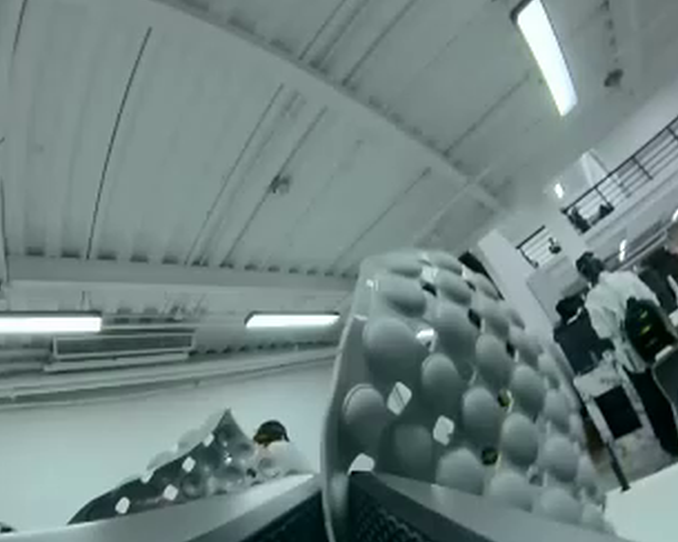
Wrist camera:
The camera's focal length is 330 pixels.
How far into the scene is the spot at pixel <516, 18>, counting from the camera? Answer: 1.45 m
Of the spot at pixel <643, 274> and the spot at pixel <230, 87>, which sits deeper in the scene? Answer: The spot at pixel <643, 274>
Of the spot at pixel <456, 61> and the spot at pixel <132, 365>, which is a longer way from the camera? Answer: The spot at pixel <132, 365>
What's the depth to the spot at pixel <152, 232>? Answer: 2.10 m
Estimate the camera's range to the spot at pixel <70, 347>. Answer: 2.22 m
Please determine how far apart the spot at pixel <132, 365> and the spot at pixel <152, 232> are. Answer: 1.43 m
